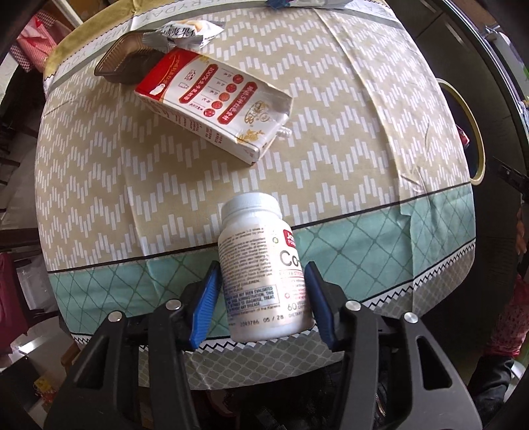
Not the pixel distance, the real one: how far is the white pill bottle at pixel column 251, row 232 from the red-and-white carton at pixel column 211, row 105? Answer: Best guess: 8.8 cm.
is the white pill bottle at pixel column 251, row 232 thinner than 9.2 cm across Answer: Yes
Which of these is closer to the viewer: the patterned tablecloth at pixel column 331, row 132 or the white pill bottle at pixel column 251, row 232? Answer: Looks like the white pill bottle.
